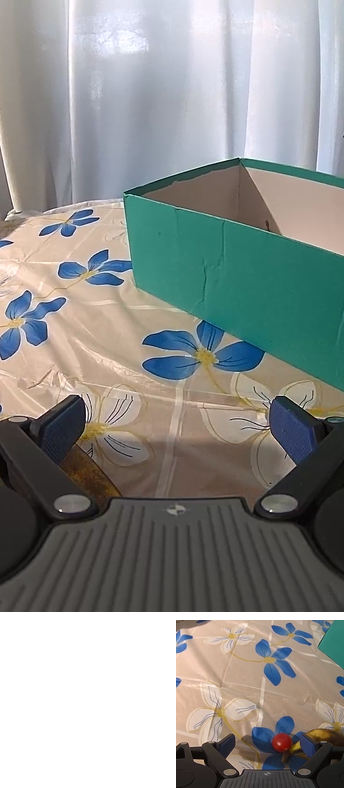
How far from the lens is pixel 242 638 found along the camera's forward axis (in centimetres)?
24.9

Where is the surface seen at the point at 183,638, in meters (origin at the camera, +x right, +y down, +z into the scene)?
(-0.192, -0.162, 0.239)

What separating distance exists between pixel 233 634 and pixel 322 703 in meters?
0.23

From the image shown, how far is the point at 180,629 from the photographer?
0.25 meters

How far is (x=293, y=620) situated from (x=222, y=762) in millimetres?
388

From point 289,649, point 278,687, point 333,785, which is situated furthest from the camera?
point 289,649

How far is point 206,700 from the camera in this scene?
0.19m

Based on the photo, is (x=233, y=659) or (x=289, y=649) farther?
(x=289, y=649)

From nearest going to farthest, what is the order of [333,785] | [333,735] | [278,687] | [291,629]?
[333,785] < [333,735] < [278,687] < [291,629]

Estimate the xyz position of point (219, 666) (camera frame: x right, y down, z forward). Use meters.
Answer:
(-0.074, -0.068, 0.215)

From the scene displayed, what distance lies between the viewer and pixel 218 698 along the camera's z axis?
0.631 ft

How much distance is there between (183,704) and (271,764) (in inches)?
6.59

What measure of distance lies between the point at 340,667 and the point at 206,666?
29.9 cm

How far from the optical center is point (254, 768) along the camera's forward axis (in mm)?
159

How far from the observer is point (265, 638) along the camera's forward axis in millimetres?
255

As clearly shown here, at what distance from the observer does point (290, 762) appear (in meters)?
0.17

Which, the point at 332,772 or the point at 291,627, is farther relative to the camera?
the point at 291,627

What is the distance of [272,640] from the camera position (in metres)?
0.25

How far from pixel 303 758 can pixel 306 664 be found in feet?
0.59

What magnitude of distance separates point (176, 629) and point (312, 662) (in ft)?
1.23

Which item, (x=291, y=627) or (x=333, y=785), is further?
(x=291, y=627)

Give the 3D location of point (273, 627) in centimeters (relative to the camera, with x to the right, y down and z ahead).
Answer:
(3.3, -19.6, 27.8)

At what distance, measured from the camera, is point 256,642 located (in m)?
0.25
